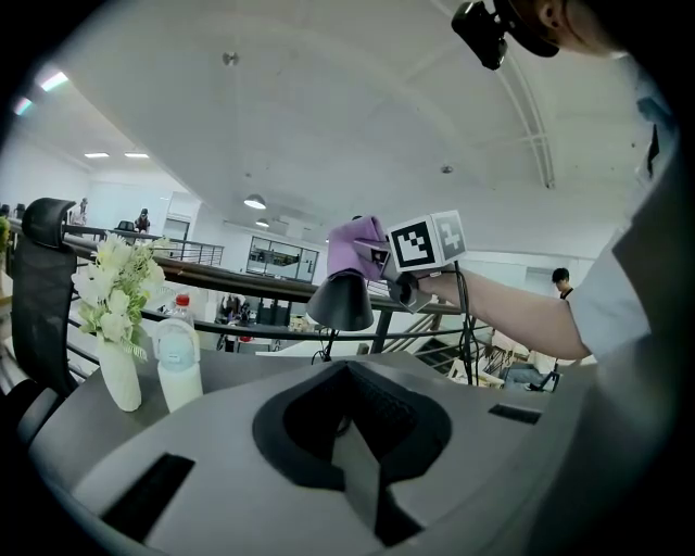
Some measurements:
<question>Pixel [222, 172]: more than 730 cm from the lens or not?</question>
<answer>no</answer>
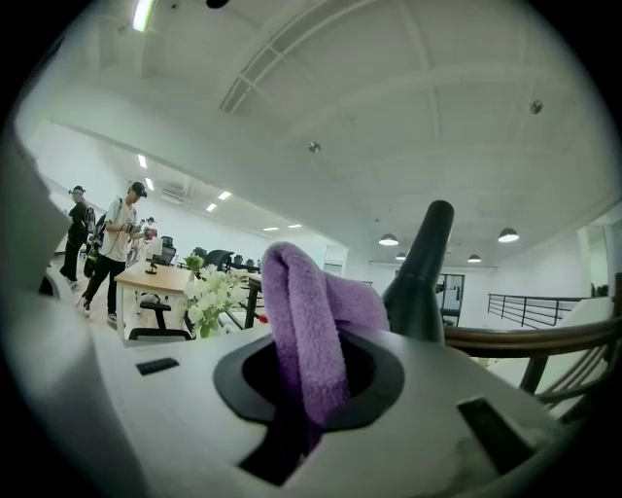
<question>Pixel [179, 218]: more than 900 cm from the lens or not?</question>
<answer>no</answer>
